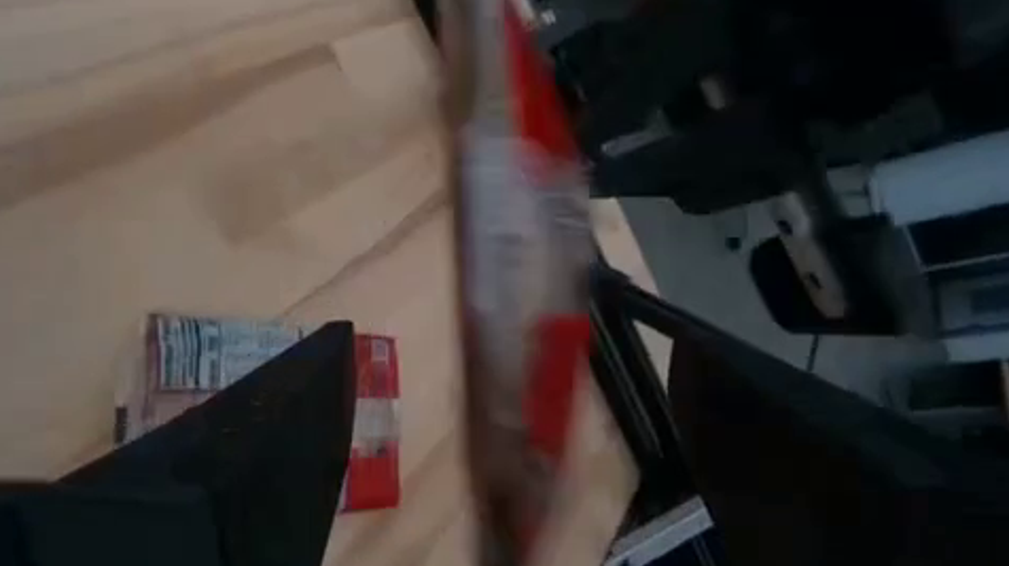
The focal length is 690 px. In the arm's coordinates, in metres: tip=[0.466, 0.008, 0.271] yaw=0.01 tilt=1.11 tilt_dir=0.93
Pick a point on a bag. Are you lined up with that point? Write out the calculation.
Bag: at (507, 274)
Spot straight below the gripper: (484, 363)
Gap right in the image ≈ 0.000 m
Gap up in the image ≈ 0.015 m
Image right, in the arm's axes = (cos(yaw), sin(yaw)) = (cos(0.01), sin(0.01)) = (1.000, 0.010)
Image up, in the arm's axes = (-sin(yaw), cos(yaw)) = (-0.010, 1.000)
Move = gap right × image right + gap up × image up = 0.000 × (1.000, 0.010) + 0.015 × (-0.010, 1.000) = (0.000, 0.015) m
Goal = tip + move = (0.466, 0.008) + (0.000, 0.015) = (0.466, 0.023) m
Length of the move = √(0.000² + 0.015²) = 0.015 m
Lined up (within 0.02 m)? 0.015 < 0.02, so yes
